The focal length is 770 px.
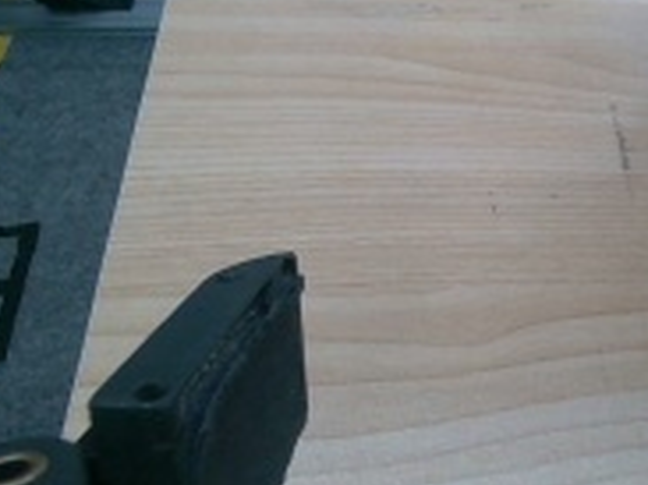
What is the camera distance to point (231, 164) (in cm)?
24.1

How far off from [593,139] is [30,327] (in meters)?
0.816

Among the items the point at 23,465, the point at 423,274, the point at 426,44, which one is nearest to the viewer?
the point at 23,465

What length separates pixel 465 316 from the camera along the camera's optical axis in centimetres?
19.9

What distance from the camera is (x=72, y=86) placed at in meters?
1.176

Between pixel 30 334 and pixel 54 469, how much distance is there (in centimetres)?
91.1

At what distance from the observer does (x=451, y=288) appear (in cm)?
20.5

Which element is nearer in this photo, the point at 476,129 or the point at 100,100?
the point at 476,129

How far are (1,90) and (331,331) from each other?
110.1cm

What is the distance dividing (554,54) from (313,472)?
0.549 ft

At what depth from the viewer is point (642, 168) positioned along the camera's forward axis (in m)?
0.226

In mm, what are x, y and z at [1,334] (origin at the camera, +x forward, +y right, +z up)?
(930, -347, -103)

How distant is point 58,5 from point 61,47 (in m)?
0.082

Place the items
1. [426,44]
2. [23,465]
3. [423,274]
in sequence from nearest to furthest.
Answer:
[23,465] < [423,274] < [426,44]

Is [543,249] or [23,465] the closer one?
[23,465]

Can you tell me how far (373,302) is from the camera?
0.205 metres

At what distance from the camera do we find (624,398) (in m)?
0.180

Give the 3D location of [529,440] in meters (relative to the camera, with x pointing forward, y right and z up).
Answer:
(0.176, 0.049, -0.047)

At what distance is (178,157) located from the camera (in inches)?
9.58

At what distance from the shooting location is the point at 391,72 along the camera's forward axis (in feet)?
0.859

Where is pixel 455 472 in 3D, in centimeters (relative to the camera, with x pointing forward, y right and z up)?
(17.4, 3.0, -5.3)

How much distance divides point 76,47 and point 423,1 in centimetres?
103.9

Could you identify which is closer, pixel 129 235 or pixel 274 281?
pixel 274 281
